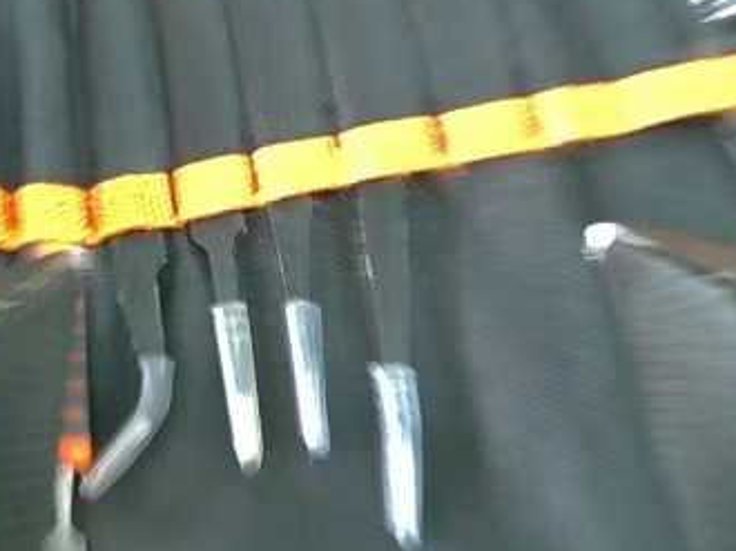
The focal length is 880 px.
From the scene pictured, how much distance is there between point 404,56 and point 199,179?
5.0cm

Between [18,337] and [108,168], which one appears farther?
[108,168]

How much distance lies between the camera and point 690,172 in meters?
0.176

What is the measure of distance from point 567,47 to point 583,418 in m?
0.076

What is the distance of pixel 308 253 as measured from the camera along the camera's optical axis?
0.167 meters

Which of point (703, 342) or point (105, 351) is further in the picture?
point (105, 351)

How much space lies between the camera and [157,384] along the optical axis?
15.9 cm

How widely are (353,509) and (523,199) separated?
0.211ft

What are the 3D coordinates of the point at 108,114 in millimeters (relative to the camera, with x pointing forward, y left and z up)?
(177, 54, 33)

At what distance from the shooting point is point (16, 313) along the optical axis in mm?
79

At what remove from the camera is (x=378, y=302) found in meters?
0.164

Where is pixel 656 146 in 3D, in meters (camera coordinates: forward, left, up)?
(0.178, -0.056, 0.026)

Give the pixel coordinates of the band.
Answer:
(299, 168)

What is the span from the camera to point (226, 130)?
176 millimetres

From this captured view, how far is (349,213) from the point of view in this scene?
6.74 inches

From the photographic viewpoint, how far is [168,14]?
187mm

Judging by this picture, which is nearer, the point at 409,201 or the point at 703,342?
the point at 703,342

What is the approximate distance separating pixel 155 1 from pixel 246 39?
2.4 centimetres
